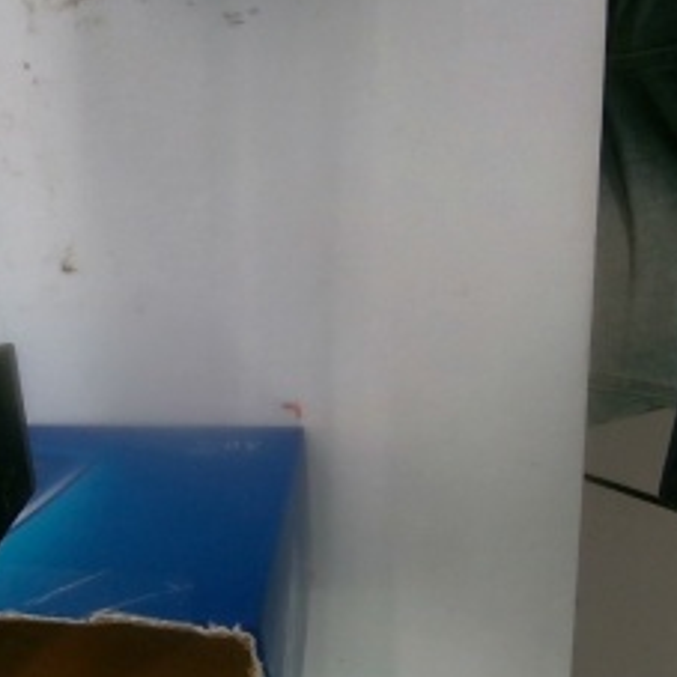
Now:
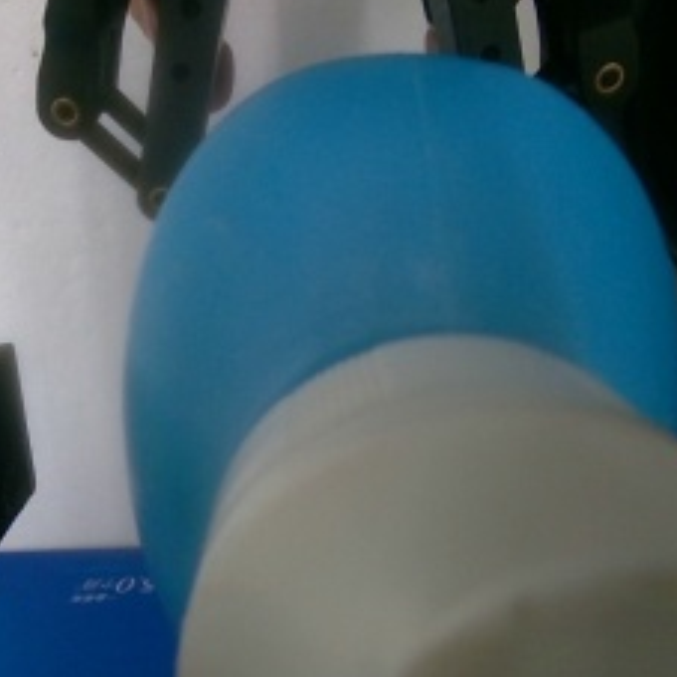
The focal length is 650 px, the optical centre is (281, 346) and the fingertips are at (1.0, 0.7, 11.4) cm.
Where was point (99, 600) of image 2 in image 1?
[212, 455]
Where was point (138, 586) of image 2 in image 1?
[243, 446]
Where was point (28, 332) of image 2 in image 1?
[165, 232]
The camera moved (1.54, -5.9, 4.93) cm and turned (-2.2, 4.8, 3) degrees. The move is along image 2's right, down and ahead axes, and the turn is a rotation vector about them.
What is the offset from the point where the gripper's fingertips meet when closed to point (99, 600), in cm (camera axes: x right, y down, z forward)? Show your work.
In image 1: (212, 455)
Lens distortion: small
With the camera's turn undone = (212, 455) rotated by (2.2, -4.8, -3) degrees = (162, 436)
Parallax in y = 436 − 600 = -164 px
Pixels from centre = 436 − 346 = 90 px
Depth = (focal length × move down − pixels from centre × move ahead) / parallax = (650 × (-5.9) − 90 × 4.93) / (-164) = (-3835 − 443.7) / (-164) = -4278.7 / (-164) = 26.1 cm
Right of the camera = (x − centre x) × depth / focal length = (99 − 281) × 26.1 / 650 = -7.3 cm
Down from the camera = (y − centre y) × depth / focal length = (600 − 346) × 26.1 / 650 = 10.2 cm
Offset = (right, down, depth) − fingertips = (-7.3, 10.2, 26.1) − (1.0, 0.7, 11.4) = (-8.3, 9.5, 14.7) cm
If I closed now, would that point be between the fingertips? no
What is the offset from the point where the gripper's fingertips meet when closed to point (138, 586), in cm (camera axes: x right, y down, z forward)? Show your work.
In image 1: (243, 446)
Lens distortion: small
With the camera's turn undone = (243, 446) rotated by (2.2, -4.8, -3) degrees = (193, 425)
Parallax in y = 425 − 586 = -161 px
Pixels from centre = 425 − 346 = 79 px
Depth = (focal length × move down − pixels from centre × move ahead) / parallax = (650 × (-5.9) − 79 × 4.93) / (-161) = (-3835 − 389.47) / (-161) = -4224.47 / (-161) = 26.2 cm
Right of the camera = (x − centre x) × depth / focal length = (138 − 281) × 26.2 / 650 = -5.8 cm
Down from the camera = (y − centre y) × depth / focal length = (586 − 346) × 26.2 / 650 = 9.7 cm
Offset = (right, down, depth) − fingertips = (-5.8, 9.7, 26.2) − (1.0, 0.7, 11.4) = (-6.8, 9.0, 14.8) cm
If I closed now, would that point be between the fingertips? no
